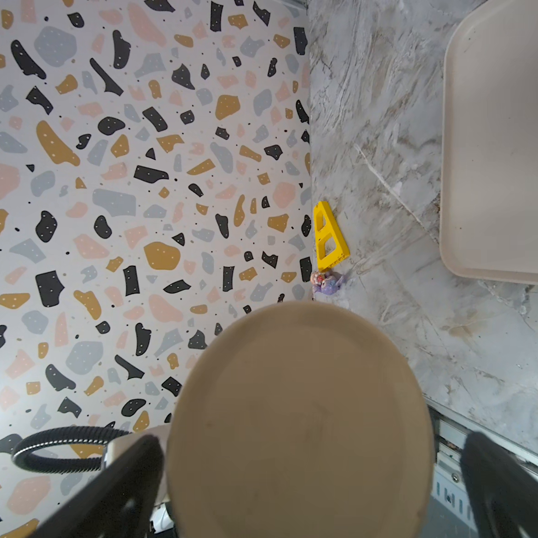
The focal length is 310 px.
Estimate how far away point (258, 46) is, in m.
0.674
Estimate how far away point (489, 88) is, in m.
0.331
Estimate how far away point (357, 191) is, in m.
0.542
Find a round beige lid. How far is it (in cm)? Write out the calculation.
Position in the image: (308, 481)
Edge pixels: (171, 426), (430, 426)
Apparent size = 430 - 171 = 259 px
True size ≈ 7.6 cm
Distance = focal length · true size / apparent size = 310 · 7.6 / 259 = 9.1 cm
